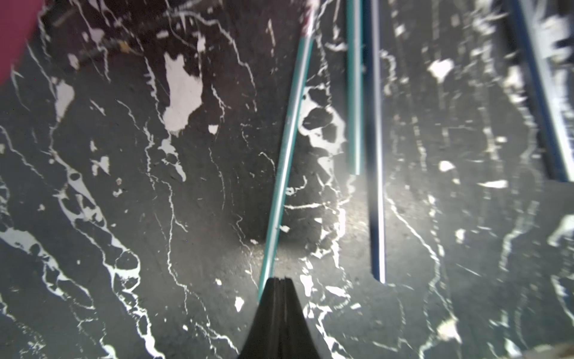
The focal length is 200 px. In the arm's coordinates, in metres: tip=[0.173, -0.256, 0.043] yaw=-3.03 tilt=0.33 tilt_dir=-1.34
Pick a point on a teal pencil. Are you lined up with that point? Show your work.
Teal pencil: pixel (303, 51)
Spot straight below the gripper: (282, 250)
Error right in the image ≈ 0.011 m
Error up in the image ≈ 0.111 m
Image right, in the arm's axes = (cos(yaw), sin(yaw)) = (cos(-3.03), sin(-3.03)) = (-0.994, -0.111)
Image up, in the arm's axes = (-sin(yaw), cos(yaw)) = (0.111, -0.994)
Move = error right × image right + error up × image up = 0.011 × (-0.994, -0.111) + 0.111 × (0.111, -0.994) = (0.001, -0.112) m
Target = tip + move = (0.173, -0.256) + (0.001, -0.112) = (0.174, -0.368) m
Length of the move = √(0.001² + (-0.112)²) = 0.112 m
Lined up (within 0.02 m)? 0.112 ≥ 0.02, so no
